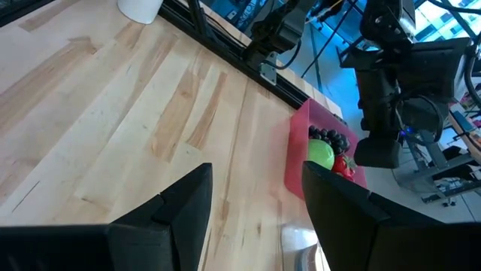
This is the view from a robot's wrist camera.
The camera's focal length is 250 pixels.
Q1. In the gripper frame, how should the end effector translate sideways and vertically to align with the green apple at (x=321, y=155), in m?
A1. 0.150 m to the right, 0.153 m down

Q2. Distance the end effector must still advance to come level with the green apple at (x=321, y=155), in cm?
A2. 33.9 cm

